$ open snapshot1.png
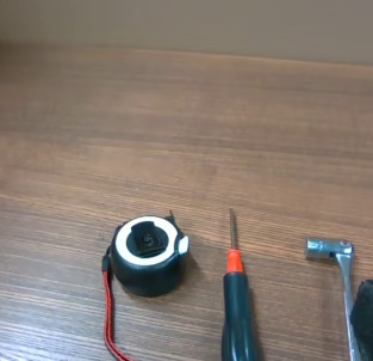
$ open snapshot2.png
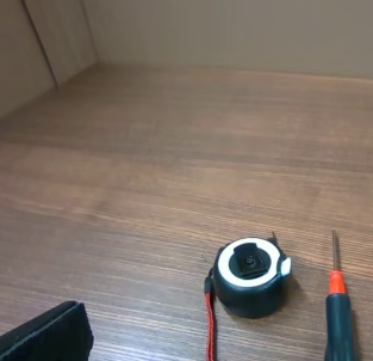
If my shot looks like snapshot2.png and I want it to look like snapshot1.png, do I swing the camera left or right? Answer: right
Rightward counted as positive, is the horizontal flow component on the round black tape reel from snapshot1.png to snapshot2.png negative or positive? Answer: positive
